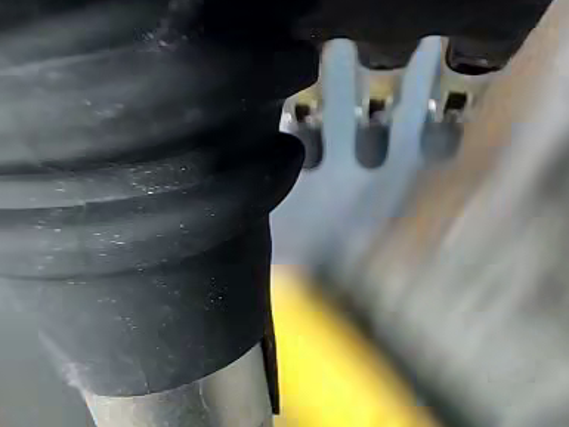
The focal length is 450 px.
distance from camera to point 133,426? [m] 0.077 m
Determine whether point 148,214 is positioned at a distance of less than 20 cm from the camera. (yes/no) Yes
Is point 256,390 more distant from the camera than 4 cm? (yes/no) Yes
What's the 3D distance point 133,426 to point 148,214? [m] 0.039 m
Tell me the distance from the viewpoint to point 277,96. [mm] 71 mm
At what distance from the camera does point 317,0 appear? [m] 0.073 m
